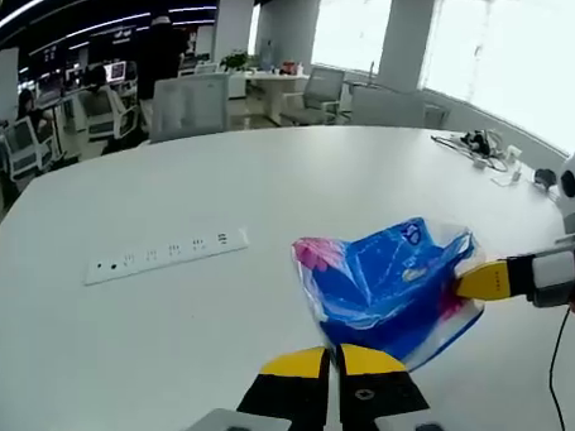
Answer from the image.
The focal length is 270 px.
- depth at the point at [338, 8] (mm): 2989
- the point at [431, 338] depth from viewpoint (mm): 146
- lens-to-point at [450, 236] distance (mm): 174
